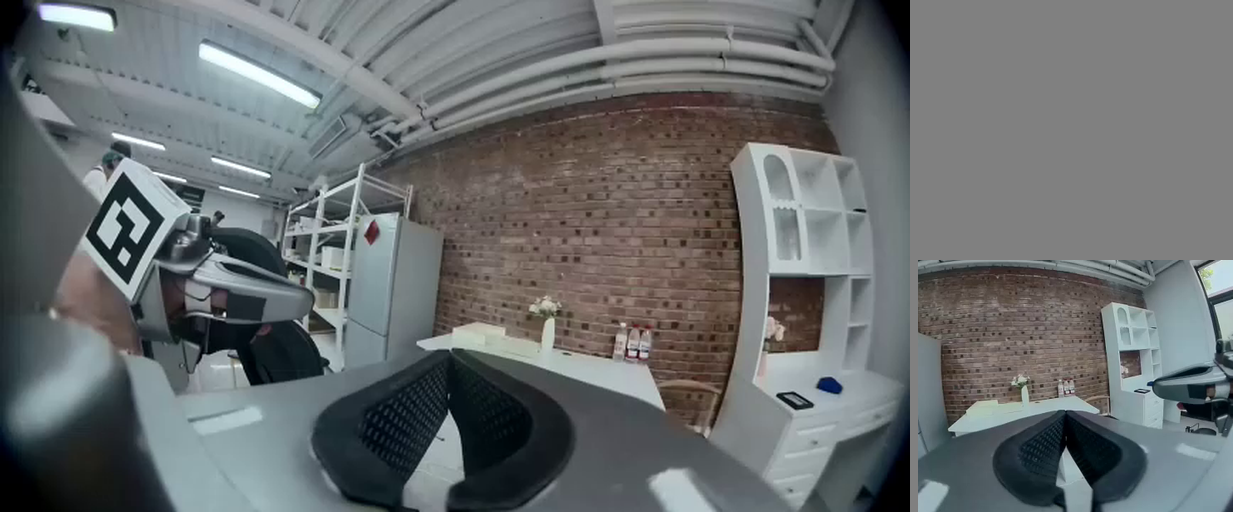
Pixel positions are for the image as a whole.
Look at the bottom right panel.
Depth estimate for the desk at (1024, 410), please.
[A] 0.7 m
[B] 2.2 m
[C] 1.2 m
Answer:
C
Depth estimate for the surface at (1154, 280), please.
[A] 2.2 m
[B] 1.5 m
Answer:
B
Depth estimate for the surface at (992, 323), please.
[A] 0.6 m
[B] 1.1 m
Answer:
B
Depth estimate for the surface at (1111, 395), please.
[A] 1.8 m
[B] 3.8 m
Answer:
A
